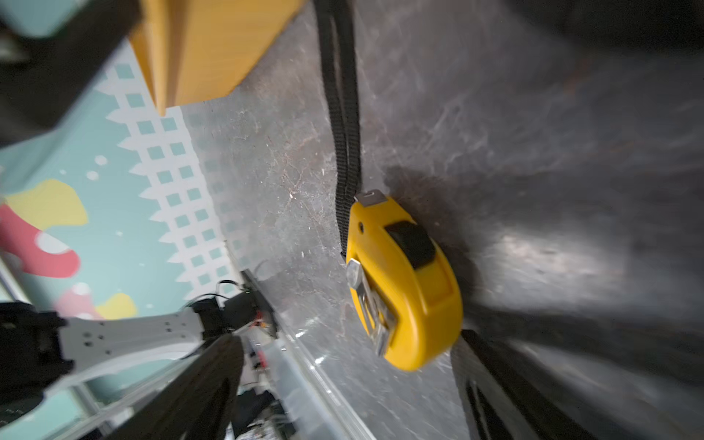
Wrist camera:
how much left or right till im lined up with the loose yellow tape measure at (411, 290)
[centimetres]
right by 1.8

